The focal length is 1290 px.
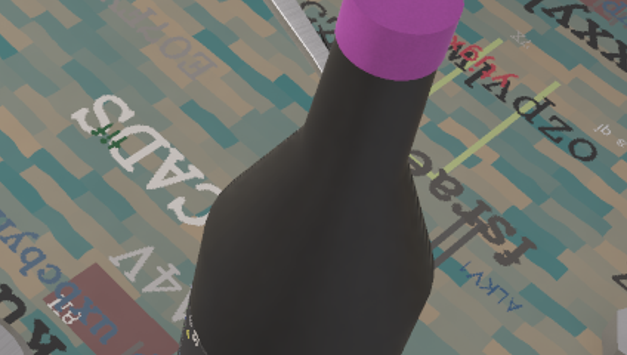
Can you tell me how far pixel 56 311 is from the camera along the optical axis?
601mm

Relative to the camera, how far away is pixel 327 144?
0.361 metres

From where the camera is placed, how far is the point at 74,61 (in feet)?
2.293

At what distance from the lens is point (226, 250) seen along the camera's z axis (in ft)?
1.311
